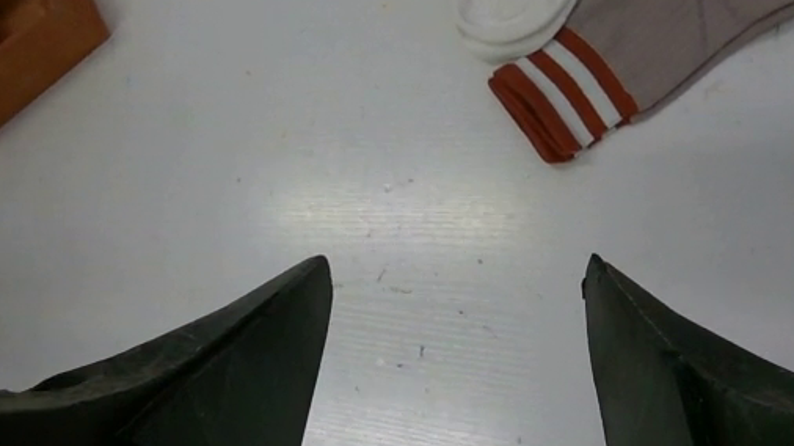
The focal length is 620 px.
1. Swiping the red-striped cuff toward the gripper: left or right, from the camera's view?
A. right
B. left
B. left
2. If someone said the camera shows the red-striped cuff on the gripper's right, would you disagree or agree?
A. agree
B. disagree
A. agree
